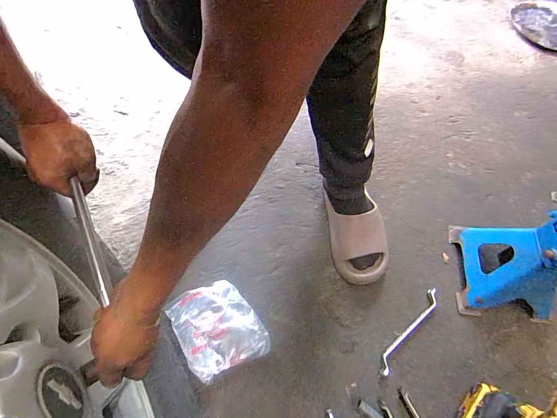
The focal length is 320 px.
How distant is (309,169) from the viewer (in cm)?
81.4

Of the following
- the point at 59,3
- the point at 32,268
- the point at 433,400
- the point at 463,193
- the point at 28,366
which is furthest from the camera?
the point at 59,3

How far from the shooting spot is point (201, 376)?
1.967 ft

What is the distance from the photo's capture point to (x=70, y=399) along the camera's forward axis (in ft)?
0.980

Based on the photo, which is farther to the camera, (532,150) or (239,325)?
(532,150)

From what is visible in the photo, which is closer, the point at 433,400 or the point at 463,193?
the point at 433,400

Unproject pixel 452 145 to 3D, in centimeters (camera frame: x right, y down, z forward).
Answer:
(47.3, -17.1, 84.6)

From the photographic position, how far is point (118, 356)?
31.5 cm

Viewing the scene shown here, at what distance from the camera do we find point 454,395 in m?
0.601

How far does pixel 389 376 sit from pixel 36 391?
22.31 inches

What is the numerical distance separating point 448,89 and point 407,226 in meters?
0.466

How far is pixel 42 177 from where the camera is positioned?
0.409 metres

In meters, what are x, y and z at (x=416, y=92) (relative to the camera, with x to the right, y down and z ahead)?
(0.408, -0.342, 0.921)

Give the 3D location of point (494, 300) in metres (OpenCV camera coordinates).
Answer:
(0.437, 0.186, 0.626)

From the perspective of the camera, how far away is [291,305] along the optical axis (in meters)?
0.675

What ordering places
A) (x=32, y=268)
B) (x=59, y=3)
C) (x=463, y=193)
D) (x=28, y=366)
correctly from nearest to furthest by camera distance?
(x=28, y=366) < (x=32, y=268) < (x=463, y=193) < (x=59, y=3)

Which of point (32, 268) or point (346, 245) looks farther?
point (346, 245)

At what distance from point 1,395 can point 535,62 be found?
4.716 feet

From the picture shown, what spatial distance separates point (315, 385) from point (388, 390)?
14.2 cm

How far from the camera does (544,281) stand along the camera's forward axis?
1.829ft

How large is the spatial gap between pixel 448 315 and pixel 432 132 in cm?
47.3

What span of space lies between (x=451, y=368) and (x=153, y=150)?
2.809ft

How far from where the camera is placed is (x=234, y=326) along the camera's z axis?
0.635 meters
